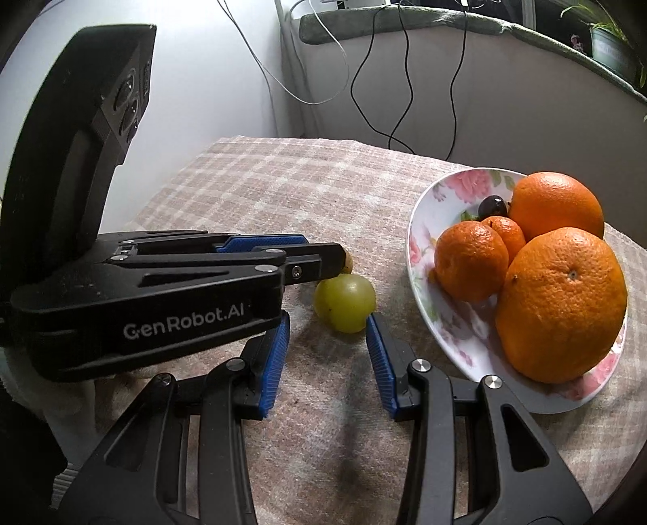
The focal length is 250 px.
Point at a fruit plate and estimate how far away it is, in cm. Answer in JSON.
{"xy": [464, 328], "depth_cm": 10.4}
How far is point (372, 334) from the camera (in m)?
0.105
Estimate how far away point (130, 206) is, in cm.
28.4
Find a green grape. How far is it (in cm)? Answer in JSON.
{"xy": [344, 299], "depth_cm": 12.2}
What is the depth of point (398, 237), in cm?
17.6
